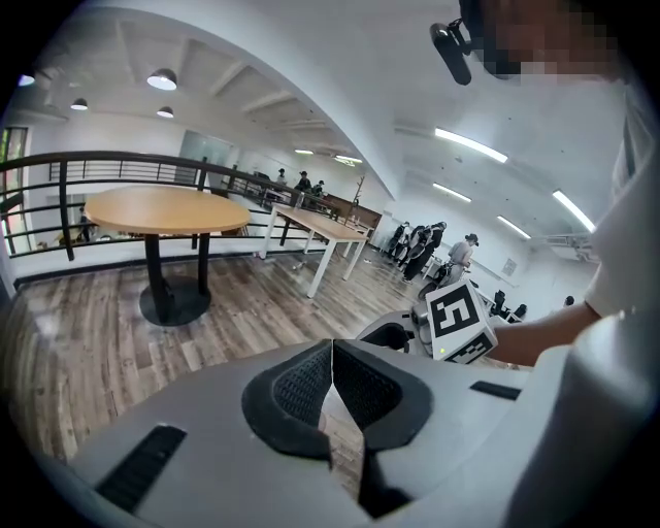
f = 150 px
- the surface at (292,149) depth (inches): 210
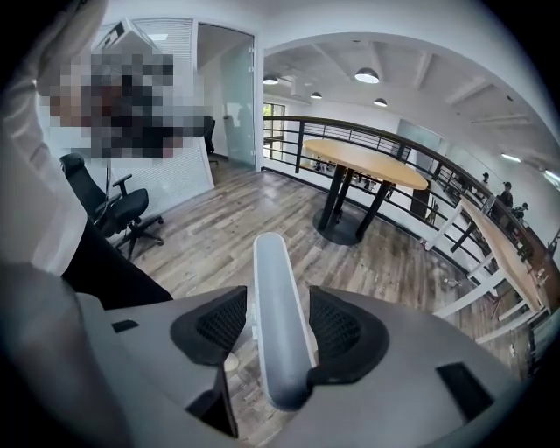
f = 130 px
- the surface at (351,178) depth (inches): 47
